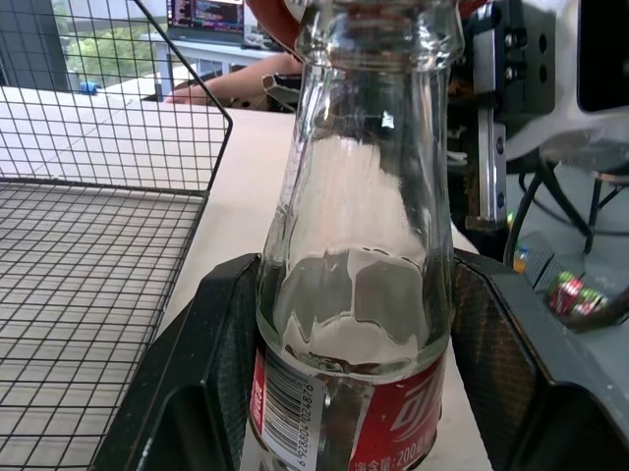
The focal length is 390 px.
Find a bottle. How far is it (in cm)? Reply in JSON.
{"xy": [359, 134], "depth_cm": 7.3}
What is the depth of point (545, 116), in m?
0.137
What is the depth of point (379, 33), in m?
0.066
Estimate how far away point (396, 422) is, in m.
0.078
